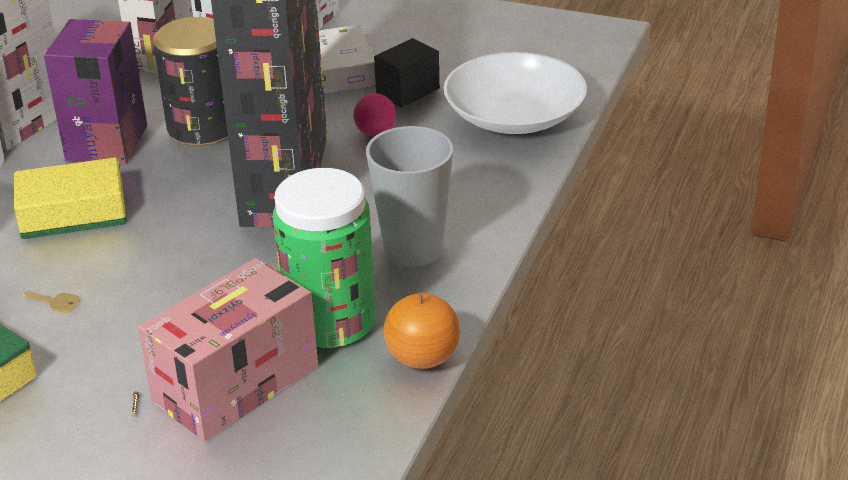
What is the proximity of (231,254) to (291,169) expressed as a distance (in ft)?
0.31

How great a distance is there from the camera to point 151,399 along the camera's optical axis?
1.19 metres

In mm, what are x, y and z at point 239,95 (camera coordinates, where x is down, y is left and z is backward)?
(-126, 160, -1298)

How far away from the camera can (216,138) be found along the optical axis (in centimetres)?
149.3

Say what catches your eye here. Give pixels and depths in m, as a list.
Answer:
- box [229,347]: 1.129 m
- can [190,81]: 1.449 m

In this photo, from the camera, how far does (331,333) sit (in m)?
1.22

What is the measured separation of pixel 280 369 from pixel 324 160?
338 mm

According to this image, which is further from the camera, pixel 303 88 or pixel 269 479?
pixel 303 88

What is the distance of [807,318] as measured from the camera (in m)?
2.23

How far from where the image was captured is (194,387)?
1.12m

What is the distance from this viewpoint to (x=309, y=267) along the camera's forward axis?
118.4cm

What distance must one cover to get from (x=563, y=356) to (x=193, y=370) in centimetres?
113.4

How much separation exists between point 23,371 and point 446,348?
0.34 meters

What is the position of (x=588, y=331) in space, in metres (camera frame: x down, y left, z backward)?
(0.136, -0.245, -2.221)

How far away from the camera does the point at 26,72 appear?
58.58 inches

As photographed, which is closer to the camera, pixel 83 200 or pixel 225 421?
pixel 225 421

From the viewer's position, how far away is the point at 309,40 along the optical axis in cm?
137.5
